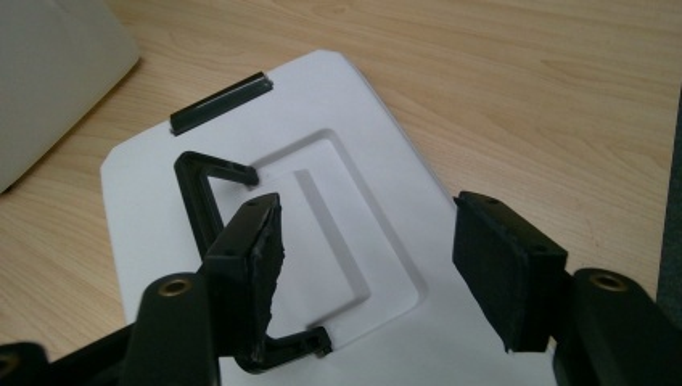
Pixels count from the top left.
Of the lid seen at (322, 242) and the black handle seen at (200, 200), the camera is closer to the black handle.
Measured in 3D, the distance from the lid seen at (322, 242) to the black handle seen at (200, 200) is 2.4 inches.
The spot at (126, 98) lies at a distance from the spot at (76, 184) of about 2.9 inches.
